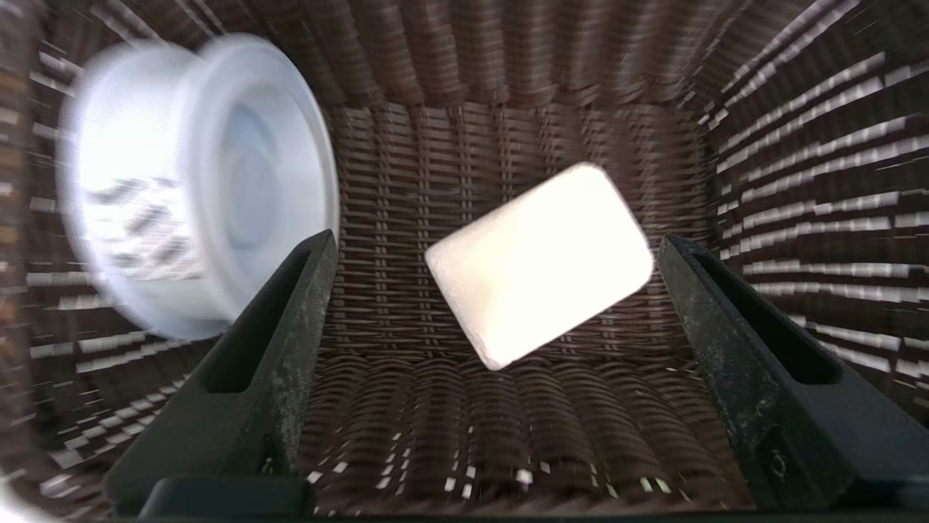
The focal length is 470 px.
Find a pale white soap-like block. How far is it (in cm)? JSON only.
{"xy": [549, 258], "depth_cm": 19.6}
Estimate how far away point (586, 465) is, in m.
0.16
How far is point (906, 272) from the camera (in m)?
0.15
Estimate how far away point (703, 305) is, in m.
0.11
